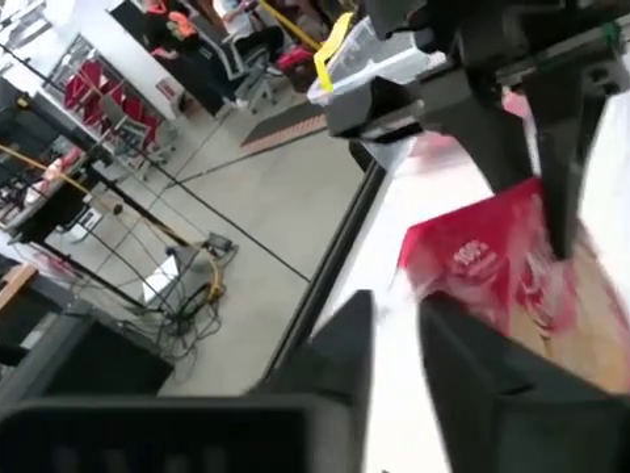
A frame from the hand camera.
Relative to my fingers, the popcorn bag at x=475, y=254 is on my right.
Looking down the gripper's axis, the fingertips are behind the popcorn bag at x=475, y=254 by 17 millimetres.
In the gripper frame, the vertical correction needed to align with the popcorn bag at x=475, y=254 is 10 millimetres up.
